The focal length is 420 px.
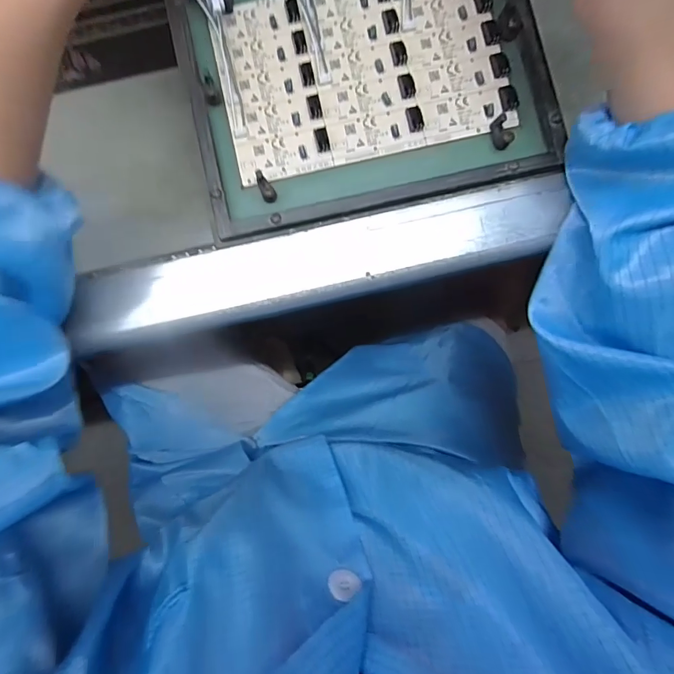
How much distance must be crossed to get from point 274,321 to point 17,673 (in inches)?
24.27

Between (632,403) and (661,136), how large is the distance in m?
0.15

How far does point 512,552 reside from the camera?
0.25 meters

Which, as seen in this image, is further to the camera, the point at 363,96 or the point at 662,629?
the point at 363,96

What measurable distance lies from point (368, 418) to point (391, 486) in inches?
5.72

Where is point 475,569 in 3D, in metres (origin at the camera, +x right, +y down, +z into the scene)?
(0.079, 0.136, 0.281)

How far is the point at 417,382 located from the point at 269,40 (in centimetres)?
38.6

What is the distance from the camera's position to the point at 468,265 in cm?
27.9

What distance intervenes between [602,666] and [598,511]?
0.417ft

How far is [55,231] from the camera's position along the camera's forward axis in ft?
0.62

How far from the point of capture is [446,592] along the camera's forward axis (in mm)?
272

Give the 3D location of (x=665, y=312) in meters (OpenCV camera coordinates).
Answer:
(0.174, -0.017, 0.249)

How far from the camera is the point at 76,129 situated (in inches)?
12.83

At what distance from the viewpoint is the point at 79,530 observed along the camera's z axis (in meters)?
0.26

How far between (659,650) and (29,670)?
285 mm

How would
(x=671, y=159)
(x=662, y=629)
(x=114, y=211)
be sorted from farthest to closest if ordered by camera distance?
(x=114, y=211) > (x=662, y=629) > (x=671, y=159)

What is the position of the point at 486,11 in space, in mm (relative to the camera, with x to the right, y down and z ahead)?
(100, -226, 279)

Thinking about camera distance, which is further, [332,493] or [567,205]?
[332,493]

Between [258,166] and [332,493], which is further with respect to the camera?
[332,493]

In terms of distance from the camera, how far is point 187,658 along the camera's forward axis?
0.21 meters

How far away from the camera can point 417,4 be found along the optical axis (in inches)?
10.91

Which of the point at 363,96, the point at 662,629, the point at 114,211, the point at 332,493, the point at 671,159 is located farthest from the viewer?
the point at 114,211

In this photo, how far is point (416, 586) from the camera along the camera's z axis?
277 mm
